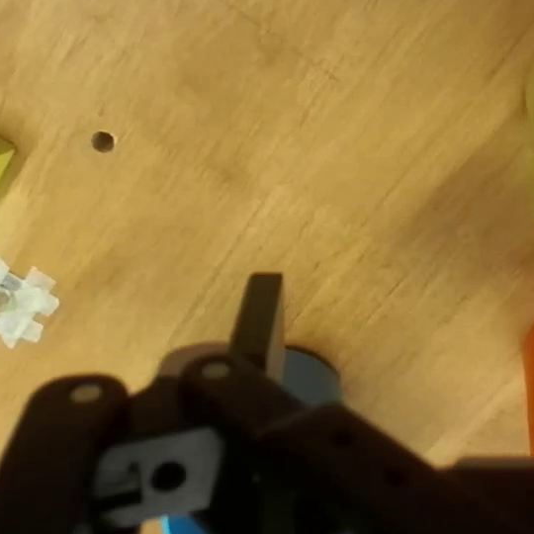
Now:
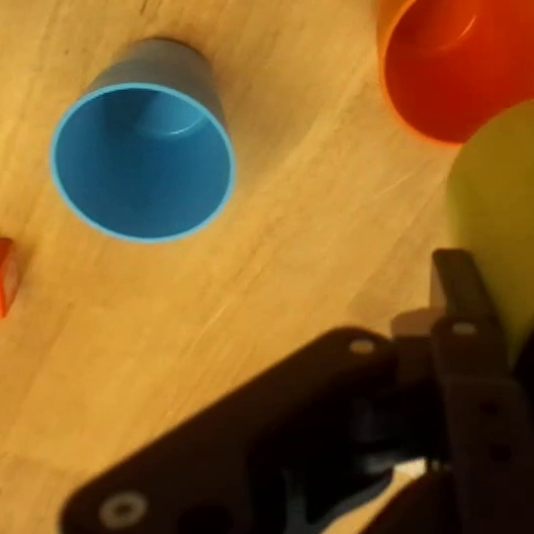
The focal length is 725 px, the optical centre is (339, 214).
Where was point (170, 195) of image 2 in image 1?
hidden
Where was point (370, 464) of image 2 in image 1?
on the gripper
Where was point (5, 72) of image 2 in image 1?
[130, 358]
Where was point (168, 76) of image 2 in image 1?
hidden
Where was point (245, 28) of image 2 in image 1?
[382, 346]
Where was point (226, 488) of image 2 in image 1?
on the gripper
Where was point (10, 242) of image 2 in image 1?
hidden
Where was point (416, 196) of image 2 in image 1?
out of view
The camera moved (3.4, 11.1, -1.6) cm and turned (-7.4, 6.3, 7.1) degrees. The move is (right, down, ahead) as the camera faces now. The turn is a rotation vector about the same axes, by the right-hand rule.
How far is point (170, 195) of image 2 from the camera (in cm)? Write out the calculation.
In image 1: hidden, so can't triangulate
Depth ≈ 35.0 cm
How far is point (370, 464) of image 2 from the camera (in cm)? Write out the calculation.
In image 1: it moves with the camera, so can't triangulate
Depth ≈ 12.3 cm
